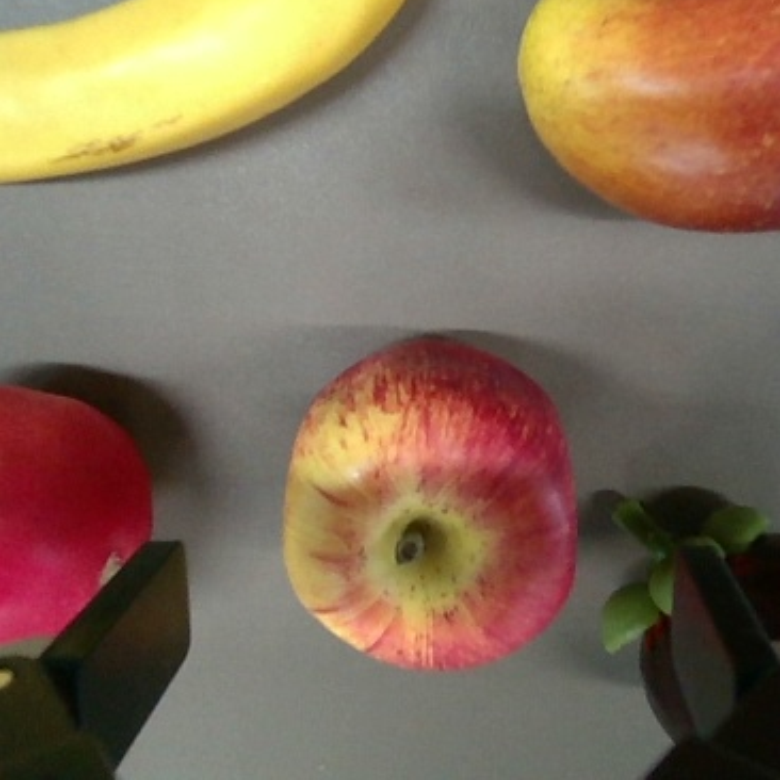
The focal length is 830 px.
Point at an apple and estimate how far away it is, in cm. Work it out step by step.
Location: (429, 504)
Endpoints: (284, 502), (574, 502)
Size in pixels = 574 − 284 = 290 px
Physical size ≈ 6.3 cm
Depth = focal length × physical size / size in pixels = 830 × 6.3 / 290 = 18.0 cm
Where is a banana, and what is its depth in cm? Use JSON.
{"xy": [158, 13], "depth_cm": 18.1}
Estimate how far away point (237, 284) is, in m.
0.23
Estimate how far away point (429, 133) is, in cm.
21.9
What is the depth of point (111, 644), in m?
0.12
